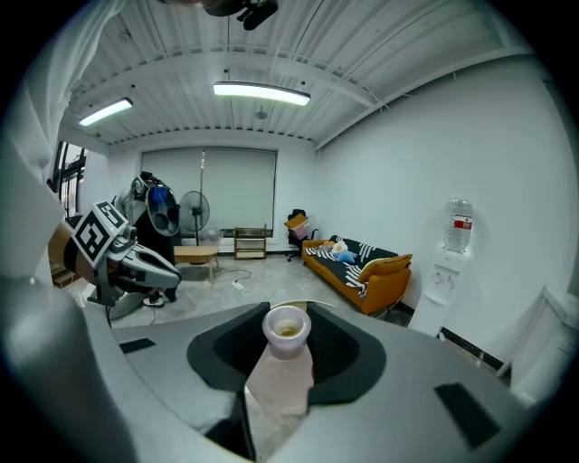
Operator: Tell me how far into the scene the point at 279,187 sits, measured from the camera. Give it in m. Round it.
Robot: About 3.1 m.
Operator: The point at 196,241 or the point at 221,288, which one's closer?
Robot: The point at 221,288.
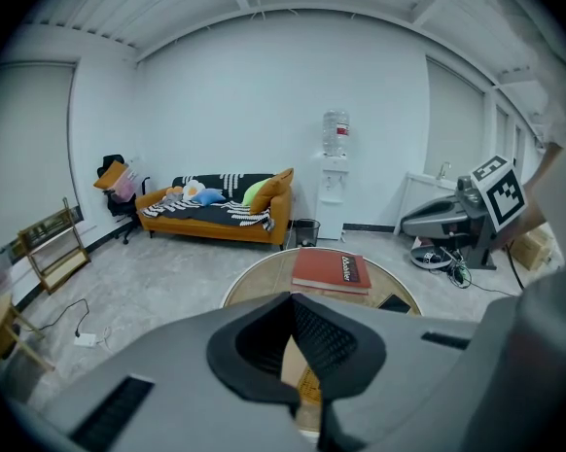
Operator: Tell me how far into the scene the point at 263,165 sits, measured from the camera. Give it in m. Round it.
Robot: About 1.6 m.
Operator: The point at 334,227 or the orange sofa near 214,229, which one's closer?
Robot: The orange sofa near 214,229.
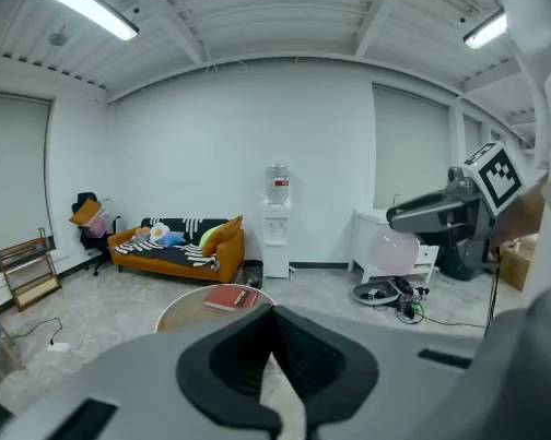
Operator: Tell me how far into the scene the point at 246,95 sits, measured from the camera. Give it in m. Round it.
Robot: About 1.8 m.
Operator: The point at 235,229 or the point at 304,256, which one's closer?
Robot: The point at 235,229.
